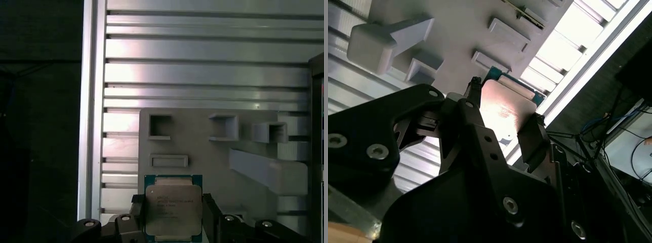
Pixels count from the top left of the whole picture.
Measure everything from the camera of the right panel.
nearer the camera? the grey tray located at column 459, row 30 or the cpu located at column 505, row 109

Comparing the grey tray located at column 459, row 30 with the cpu located at column 505, row 109, the nearer to the camera is the cpu.

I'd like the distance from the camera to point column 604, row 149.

The estimated depth of point column 604, row 149 from the camera is 126.5 centimeters.

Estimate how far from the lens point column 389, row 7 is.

The distance from the camera to point column 389, row 7 is 25.6 centimeters.

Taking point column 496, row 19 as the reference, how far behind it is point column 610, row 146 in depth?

Along the viewing axis, point column 610, row 146 lies beyond point column 496, row 19 by 101.0 centimeters.

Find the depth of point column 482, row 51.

Point column 482, row 51 has a depth from the camera of 28.1 centimeters.

